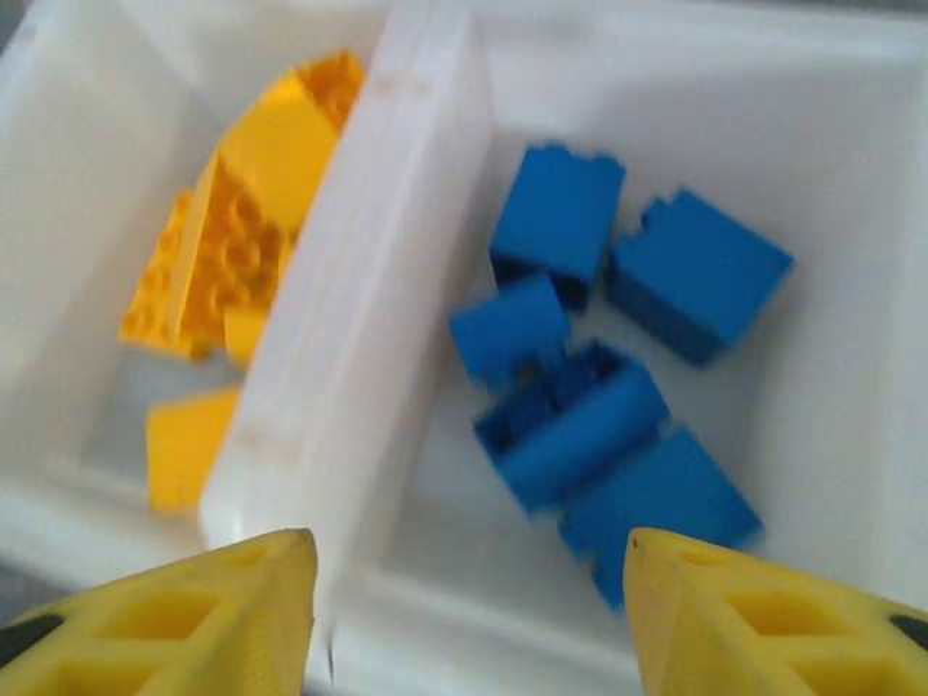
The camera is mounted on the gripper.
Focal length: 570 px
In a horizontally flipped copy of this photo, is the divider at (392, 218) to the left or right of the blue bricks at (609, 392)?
right

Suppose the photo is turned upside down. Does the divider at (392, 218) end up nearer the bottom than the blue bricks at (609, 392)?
yes

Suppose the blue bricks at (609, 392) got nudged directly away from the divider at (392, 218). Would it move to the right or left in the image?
right

